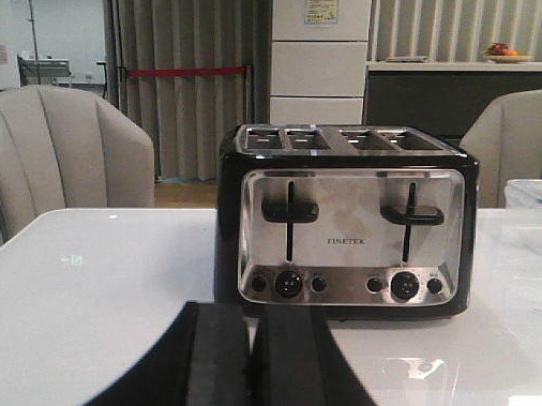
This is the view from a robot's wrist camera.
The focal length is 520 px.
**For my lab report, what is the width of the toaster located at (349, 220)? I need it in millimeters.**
about 246 mm

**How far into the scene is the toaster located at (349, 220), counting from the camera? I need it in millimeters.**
about 507 mm

